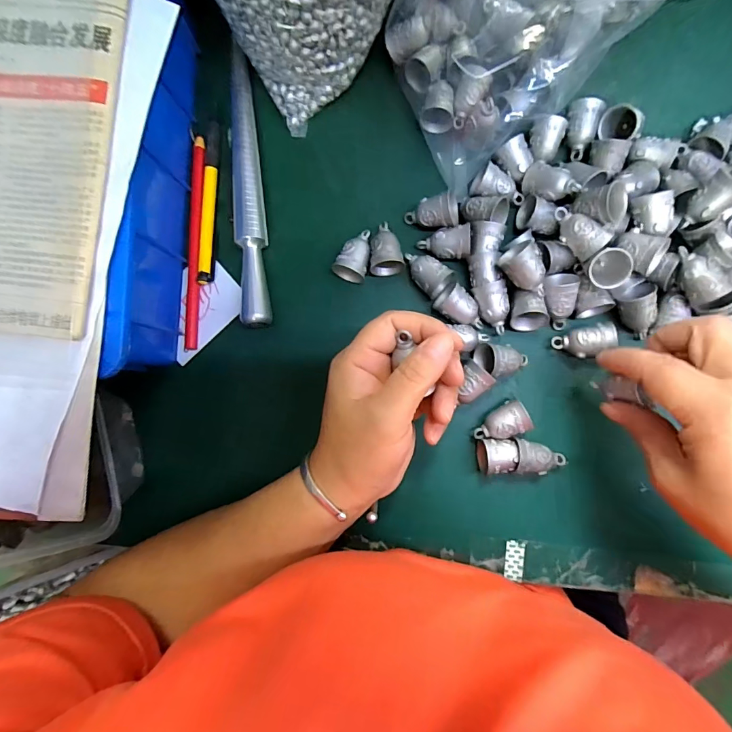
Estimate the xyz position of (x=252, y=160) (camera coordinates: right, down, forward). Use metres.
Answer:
(-0.083, -0.151, 0.301)

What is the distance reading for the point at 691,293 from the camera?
263 millimetres

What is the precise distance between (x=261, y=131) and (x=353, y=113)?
0.072 metres

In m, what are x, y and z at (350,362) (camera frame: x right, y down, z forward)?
(-0.008, -0.002, 0.221)

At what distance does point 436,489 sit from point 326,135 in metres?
0.281

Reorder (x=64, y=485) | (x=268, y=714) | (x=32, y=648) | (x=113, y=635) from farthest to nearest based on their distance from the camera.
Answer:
1. (x=64, y=485)
2. (x=113, y=635)
3. (x=32, y=648)
4. (x=268, y=714)

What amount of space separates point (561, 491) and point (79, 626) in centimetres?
29.0

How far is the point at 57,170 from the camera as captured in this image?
0.223 m

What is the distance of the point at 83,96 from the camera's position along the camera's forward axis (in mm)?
219

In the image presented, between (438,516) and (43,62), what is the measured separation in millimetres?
359

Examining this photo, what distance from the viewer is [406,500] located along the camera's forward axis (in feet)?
0.954

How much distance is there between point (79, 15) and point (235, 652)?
1.066ft

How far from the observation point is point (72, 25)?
220mm

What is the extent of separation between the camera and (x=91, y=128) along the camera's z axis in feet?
0.718

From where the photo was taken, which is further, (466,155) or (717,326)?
(466,155)

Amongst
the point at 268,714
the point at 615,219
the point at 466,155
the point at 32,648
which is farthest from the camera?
the point at 466,155

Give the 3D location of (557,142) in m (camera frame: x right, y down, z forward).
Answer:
(0.135, -0.158, 0.289)

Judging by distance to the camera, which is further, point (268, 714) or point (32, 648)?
point (32, 648)

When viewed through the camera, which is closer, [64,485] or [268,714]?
[268,714]

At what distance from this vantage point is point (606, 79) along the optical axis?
303mm

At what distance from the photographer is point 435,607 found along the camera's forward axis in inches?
8.00

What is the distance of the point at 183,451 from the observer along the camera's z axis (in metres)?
0.316

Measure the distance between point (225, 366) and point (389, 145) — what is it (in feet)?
0.703
